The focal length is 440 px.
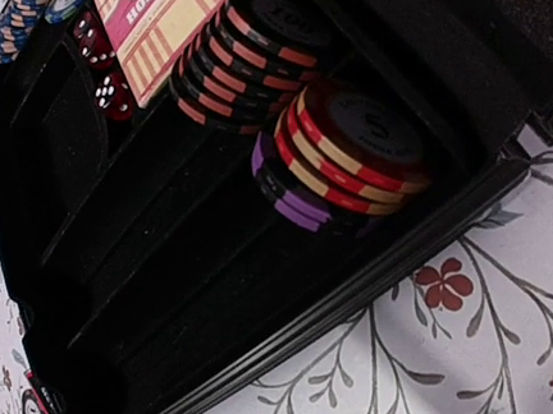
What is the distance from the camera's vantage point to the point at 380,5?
95 millimetres

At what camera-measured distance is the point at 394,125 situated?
0.333 ft

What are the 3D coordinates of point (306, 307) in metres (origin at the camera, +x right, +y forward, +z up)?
(0.007, 0.105, -0.025)

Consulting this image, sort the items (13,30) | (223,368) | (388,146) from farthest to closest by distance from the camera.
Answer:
(13,30) → (223,368) → (388,146)

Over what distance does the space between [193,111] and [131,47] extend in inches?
2.64

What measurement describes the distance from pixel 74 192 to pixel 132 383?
0.100m

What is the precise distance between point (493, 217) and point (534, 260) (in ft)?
0.054

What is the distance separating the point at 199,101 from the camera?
11.9cm

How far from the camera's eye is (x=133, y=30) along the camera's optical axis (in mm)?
163

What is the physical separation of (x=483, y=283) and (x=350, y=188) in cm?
5.1

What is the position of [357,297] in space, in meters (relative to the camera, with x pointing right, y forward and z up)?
(0.019, 0.099, -0.021)

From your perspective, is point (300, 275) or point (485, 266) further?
point (300, 275)

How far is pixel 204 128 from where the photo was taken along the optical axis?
0.161 metres

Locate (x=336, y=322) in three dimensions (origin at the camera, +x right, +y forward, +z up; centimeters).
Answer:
(1.5, 10.6, -2.9)

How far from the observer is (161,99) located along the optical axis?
6.05 inches

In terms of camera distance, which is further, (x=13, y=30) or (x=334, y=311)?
(x=13, y=30)

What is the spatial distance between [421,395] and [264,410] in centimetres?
5.8

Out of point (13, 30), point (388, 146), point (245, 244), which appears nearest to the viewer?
point (388, 146)

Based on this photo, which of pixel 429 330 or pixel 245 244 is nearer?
pixel 429 330

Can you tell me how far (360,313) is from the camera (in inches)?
5.03

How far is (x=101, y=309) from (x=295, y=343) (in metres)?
0.088

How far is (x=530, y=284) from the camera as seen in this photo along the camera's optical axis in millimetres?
102

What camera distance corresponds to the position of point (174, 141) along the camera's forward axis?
165mm
